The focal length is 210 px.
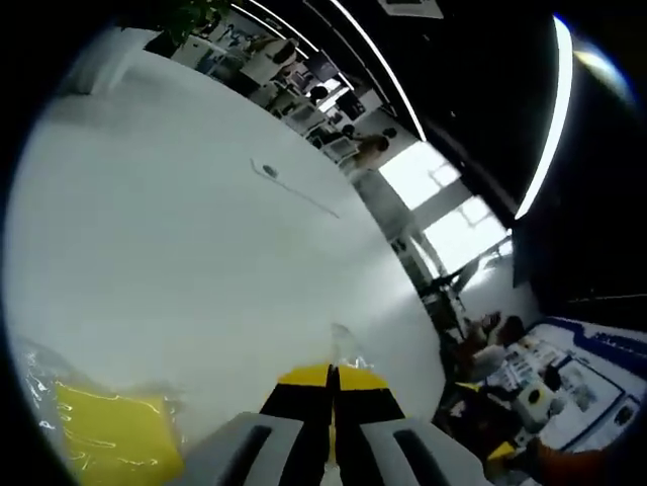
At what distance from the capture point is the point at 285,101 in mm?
2264

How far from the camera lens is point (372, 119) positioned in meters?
5.330

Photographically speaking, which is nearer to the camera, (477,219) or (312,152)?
(312,152)

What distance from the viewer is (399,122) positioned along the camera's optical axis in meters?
4.942

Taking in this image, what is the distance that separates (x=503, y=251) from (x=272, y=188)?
4.702 meters

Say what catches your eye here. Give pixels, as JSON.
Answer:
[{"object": "wrapped yellow block", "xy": [109, 446]}]

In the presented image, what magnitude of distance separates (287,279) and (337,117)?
12.390 feet

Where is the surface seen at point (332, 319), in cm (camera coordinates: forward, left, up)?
(29.4, 0.3, -7.7)

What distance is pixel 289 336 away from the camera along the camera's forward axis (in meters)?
0.216

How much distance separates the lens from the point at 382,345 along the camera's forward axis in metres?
0.363

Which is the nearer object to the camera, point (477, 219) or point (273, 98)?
point (273, 98)

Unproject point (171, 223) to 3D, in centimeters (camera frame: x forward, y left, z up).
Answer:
(16.4, 16.1, 4.1)

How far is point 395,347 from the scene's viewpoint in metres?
0.401

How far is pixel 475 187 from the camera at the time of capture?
3861 mm

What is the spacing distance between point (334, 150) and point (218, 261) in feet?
10.310

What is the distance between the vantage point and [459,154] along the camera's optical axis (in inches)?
142.40

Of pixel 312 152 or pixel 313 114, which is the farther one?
pixel 313 114

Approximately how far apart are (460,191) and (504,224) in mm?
1271
